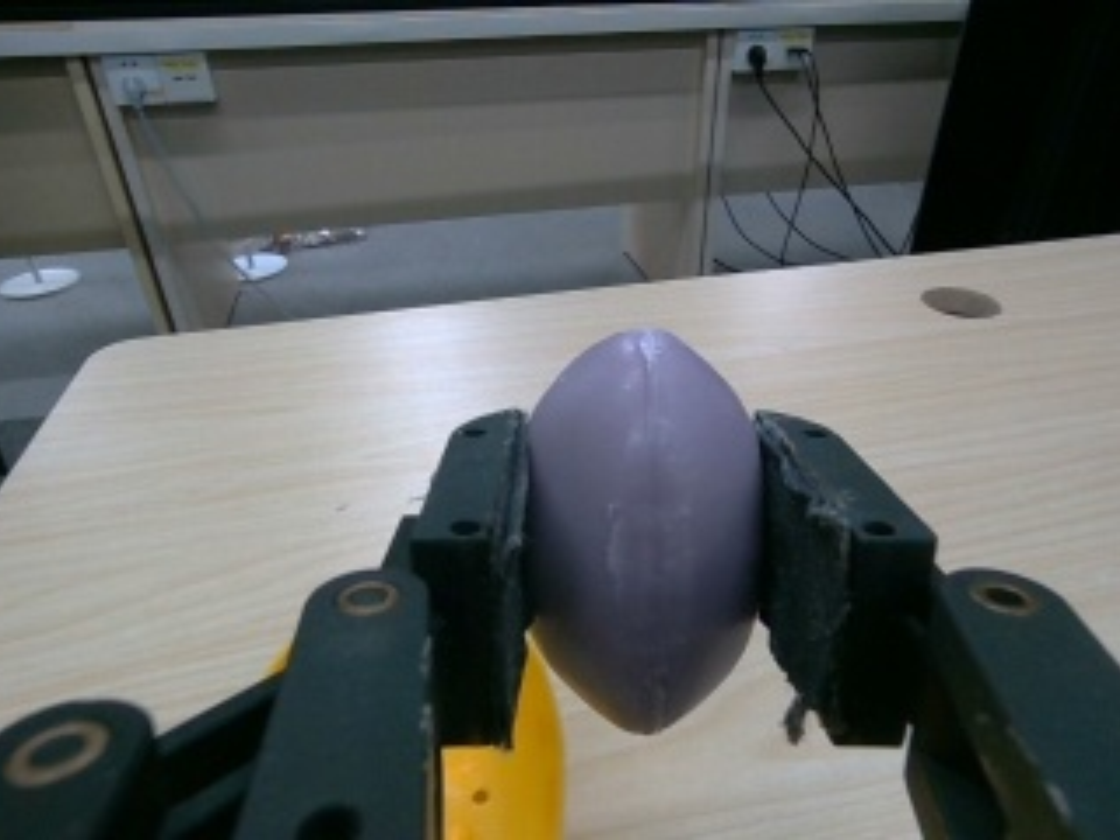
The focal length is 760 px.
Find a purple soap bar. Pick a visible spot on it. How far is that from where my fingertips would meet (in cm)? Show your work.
Where the fingertips would meet: pixel (642, 470), depth ≈ 11.4 cm
Purple soap bar: pixel (645, 474), depth ≈ 8.3 cm
Ahead = object depth - fingertip depth = 8.3 - 11.4 = -3.1 cm
Right of the fingertips ≈ -0.2 cm
Down from the fingertips ≈ -0.2 cm
Straight-line distance = sqrt(ahead^2 + right^2 + down^2) = sqrt((-3.1)^2 + (-0.2)^2 + (-0.2)^2) = 3.1 cm
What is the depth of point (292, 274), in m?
2.720
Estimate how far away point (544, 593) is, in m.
0.091
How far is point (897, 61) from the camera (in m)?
1.867
